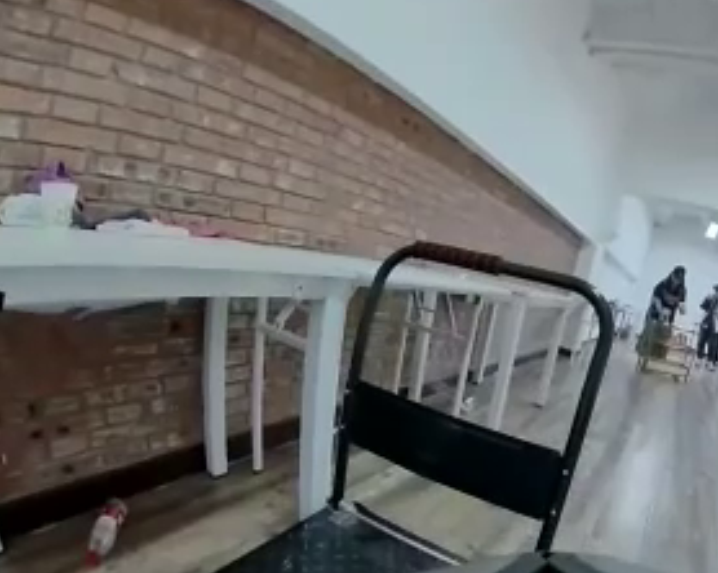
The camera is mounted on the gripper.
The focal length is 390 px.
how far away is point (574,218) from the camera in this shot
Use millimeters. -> 3071 millimeters
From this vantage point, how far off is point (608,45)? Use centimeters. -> 243.8 centimeters
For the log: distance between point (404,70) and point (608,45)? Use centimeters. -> 216.5 centimeters
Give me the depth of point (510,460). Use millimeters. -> 590 millimeters
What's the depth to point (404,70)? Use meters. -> 1.469 meters
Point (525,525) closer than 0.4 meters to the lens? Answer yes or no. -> no
